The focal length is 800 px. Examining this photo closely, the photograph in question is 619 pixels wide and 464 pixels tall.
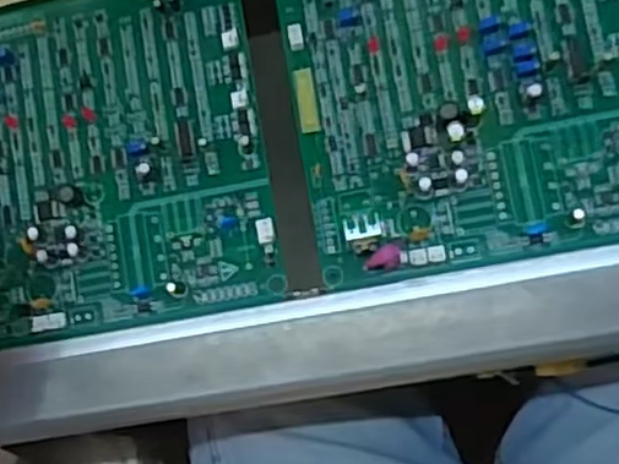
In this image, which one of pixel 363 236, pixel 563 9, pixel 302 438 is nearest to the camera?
pixel 363 236

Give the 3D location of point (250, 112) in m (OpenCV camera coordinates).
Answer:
(-0.032, -0.063, 0.427)

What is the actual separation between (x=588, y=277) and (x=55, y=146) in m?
0.280

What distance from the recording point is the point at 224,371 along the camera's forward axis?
15.25 inches

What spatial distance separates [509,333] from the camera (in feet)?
1.263

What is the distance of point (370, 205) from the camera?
16.30 inches

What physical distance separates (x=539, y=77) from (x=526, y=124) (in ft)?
0.076

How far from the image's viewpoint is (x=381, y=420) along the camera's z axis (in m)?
0.573

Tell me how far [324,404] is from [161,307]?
19.3 cm

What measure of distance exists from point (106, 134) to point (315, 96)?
11.4 centimetres

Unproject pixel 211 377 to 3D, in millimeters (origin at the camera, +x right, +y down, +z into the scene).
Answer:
(-48, 72, 387)

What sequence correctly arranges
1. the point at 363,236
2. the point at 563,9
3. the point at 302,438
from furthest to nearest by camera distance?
the point at 302,438 → the point at 563,9 → the point at 363,236

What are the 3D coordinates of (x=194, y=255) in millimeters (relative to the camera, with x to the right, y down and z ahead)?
(-60, 12, 412)

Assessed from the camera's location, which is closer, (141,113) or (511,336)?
(511,336)

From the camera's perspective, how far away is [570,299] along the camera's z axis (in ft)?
1.262

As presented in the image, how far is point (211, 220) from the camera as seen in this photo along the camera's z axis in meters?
0.416

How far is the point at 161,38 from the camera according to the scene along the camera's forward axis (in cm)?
43.6

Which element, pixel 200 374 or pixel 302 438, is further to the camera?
pixel 302 438

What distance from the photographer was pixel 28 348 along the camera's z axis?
41.2 cm

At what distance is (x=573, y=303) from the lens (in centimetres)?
38.5

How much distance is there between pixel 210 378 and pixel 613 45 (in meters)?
0.257

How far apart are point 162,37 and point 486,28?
16.8 centimetres
